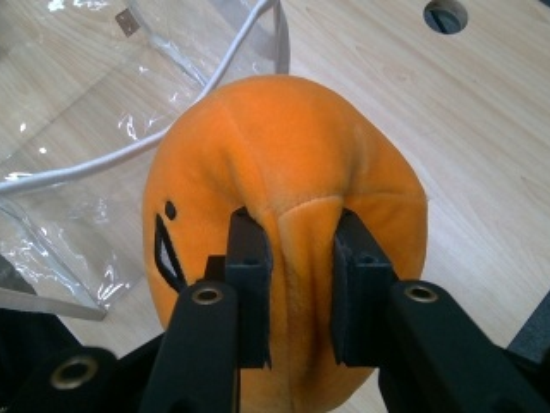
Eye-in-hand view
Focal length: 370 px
- the surface at (35, 386) or the surface at (348, 36) farther away: The surface at (348, 36).
- the plush toy at pixel (282, 207) or the surface at (172, 284) farther away: The surface at (172, 284).
- the surface at (203, 305) or the surface at (78, 152) farther away: The surface at (78, 152).
- the surface at (150, 320) or the surface at (74, 55) farther away: The surface at (74, 55).
- distance the surface at (172, 284) to the plush toy at pixel (282, 207): 7.5 cm.
- Distance (the surface at (74, 55), the surface at (150, 320)): 30.7 cm.
